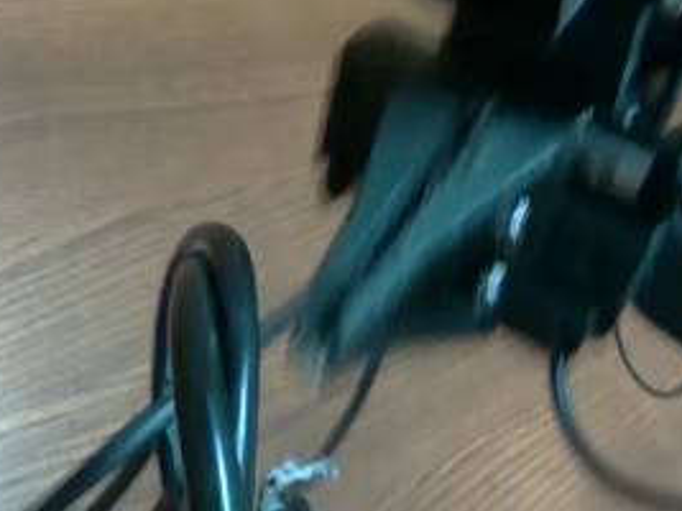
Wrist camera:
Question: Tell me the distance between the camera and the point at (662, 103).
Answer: 255 mm

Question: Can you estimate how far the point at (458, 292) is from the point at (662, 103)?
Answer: 90 mm

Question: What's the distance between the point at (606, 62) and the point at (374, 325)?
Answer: 91 mm

